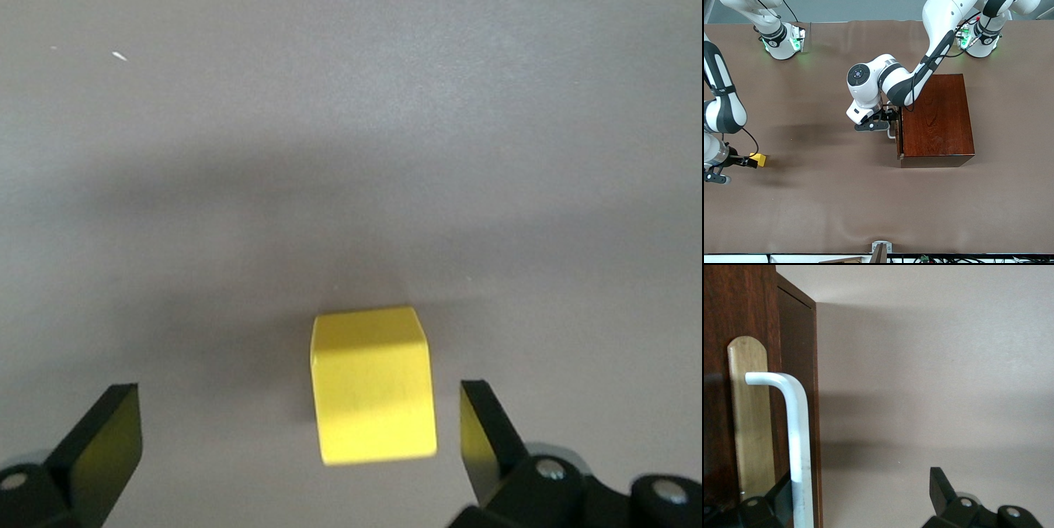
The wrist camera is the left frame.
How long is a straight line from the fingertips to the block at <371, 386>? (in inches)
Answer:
About 2.9 inches straight-line.
